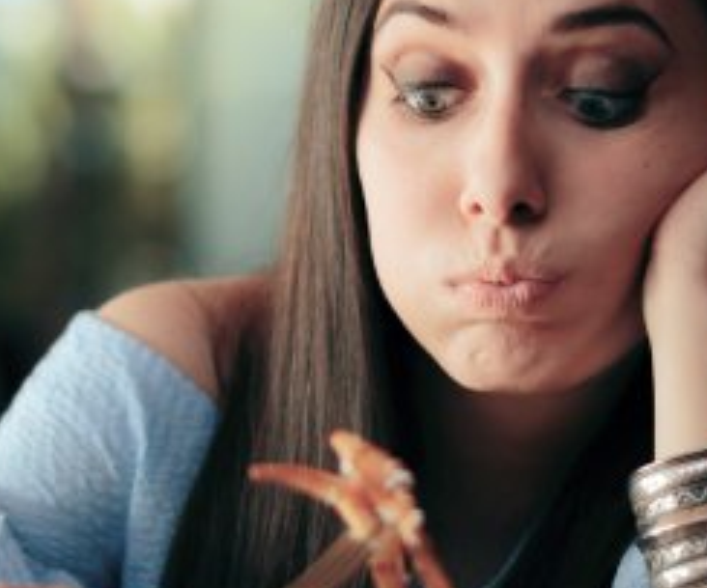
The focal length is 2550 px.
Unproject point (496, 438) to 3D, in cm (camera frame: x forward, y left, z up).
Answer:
(150, -8, -9)

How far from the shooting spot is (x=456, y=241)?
4.24 feet

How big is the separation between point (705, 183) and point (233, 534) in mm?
328

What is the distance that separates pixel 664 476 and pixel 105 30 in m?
6.47

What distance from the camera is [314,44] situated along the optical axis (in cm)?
146

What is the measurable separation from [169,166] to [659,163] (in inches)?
252

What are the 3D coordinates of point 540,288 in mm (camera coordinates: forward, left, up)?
(1289, -95, 3)

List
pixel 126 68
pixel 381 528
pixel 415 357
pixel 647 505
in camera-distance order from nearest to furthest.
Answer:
pixel 381 528, pixel 647 505, pixel 415 357, pixel 126 68

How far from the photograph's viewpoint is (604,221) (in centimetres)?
133

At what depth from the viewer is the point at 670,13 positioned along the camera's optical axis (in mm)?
1370

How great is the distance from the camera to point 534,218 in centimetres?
129

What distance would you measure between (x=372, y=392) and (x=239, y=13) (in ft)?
20.5

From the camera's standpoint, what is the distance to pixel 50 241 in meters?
7.66

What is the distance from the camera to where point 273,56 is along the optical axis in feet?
25.2

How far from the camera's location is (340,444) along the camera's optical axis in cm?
104

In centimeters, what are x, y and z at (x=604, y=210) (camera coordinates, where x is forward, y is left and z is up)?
(132, -13, 4)

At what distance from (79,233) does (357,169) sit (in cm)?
629

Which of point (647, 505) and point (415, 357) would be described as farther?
point (415, 357)

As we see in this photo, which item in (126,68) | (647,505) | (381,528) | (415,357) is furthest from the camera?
(126,68)

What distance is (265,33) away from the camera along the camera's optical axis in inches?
300

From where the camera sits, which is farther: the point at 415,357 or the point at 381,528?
the point at 415,357

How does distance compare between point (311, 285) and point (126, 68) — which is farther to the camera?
point (126, 68)

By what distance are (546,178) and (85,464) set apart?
0.32 metres
